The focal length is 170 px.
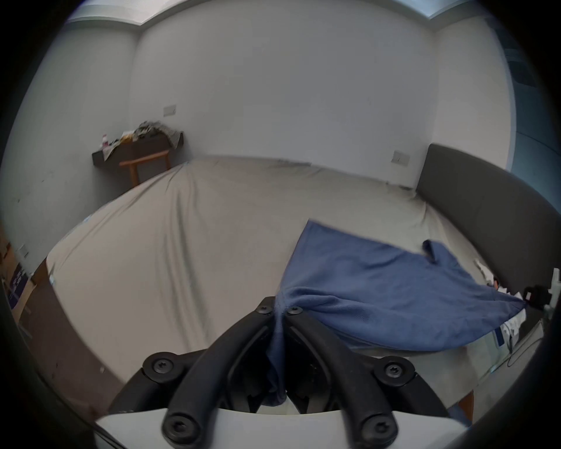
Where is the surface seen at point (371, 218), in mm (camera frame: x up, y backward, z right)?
(26, -549, 332)

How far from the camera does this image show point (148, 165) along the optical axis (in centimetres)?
123.0

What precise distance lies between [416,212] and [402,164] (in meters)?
0.787

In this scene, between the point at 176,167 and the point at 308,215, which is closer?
the point at 308,215

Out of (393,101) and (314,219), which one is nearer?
(314,219)

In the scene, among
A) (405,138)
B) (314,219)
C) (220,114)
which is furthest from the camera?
(220,114)

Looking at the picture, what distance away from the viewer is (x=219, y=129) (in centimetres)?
127.9

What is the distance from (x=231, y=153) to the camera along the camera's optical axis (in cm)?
140.1

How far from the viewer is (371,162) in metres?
1.214

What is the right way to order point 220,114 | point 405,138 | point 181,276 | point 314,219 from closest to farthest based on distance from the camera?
point 181,276 < point 314,219 < point 405,138 < point 220,114

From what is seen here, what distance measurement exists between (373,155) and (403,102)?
566mm

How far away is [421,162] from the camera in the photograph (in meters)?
1.077

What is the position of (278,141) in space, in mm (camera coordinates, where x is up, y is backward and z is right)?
(701, -1276, -23)

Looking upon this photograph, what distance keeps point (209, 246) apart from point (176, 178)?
55.8 centimetres

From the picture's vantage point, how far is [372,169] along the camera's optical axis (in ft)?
4.066

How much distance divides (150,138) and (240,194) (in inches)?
43.28

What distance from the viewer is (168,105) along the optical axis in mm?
1151

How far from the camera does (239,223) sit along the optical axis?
0.454 metres

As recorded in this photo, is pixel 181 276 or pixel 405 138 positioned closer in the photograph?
pixel 181 276

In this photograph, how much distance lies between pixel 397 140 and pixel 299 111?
849mm

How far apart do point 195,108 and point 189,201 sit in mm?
1290

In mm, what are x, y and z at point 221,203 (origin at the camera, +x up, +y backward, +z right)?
(72, -532, -198)

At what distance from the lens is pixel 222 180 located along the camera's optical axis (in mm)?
702
